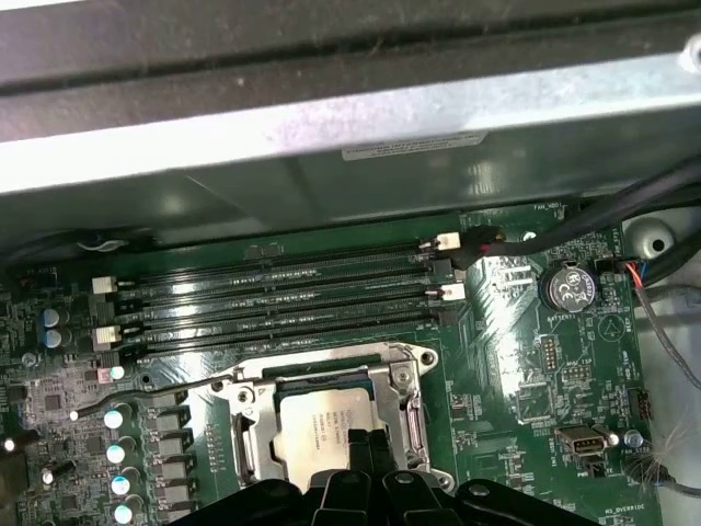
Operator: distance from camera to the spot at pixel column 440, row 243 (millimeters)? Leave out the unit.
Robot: 179
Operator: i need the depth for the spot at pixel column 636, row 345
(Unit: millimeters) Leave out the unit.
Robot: 196
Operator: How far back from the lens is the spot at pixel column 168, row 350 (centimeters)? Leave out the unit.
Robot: 19.3
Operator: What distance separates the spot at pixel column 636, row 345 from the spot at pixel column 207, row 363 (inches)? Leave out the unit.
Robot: 7.7
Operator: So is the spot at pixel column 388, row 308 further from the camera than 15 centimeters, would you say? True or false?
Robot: true
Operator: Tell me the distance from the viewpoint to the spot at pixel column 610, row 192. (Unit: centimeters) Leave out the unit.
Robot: 19.3
